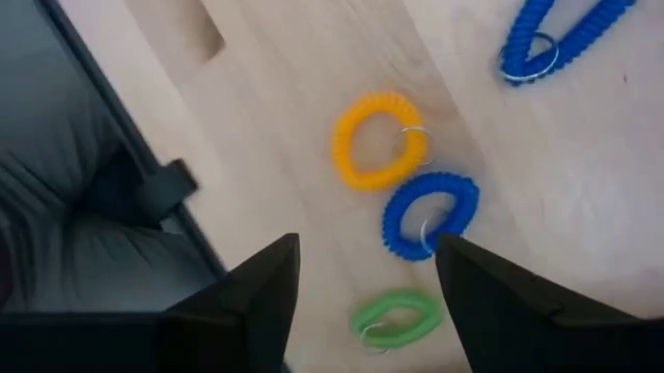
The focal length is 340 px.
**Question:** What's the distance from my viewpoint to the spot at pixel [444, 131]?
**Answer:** The spot at pixel [444, 131] appears at a camera distance of 6.5 inches.

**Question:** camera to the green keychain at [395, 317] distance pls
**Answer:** The camera's distance to the green keychain at [395, 317] comes out to 8.0 inches.

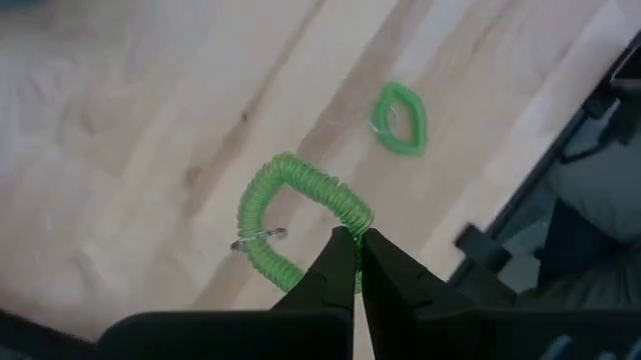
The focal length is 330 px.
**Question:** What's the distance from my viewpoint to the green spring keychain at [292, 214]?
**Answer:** The green spring keychain at [292, 214] appears at a camera distance of 10.2 inches.

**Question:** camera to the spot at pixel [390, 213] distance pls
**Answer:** The camera's distance to the spot at pixel [390, 213] comes out to 10.8 inches.

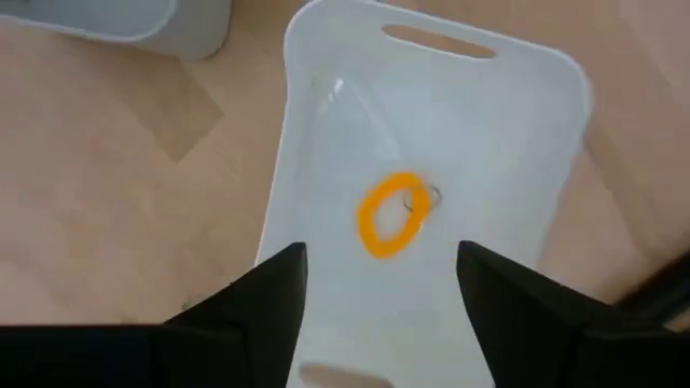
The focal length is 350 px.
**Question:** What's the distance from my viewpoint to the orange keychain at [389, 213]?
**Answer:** The orange keychain at [389, 213] appears at a camera distance of 9.2 inches.

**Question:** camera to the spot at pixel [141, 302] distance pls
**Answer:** The camera's distance to the spot at pixel [141, 302] comes out to 9.9 inches.

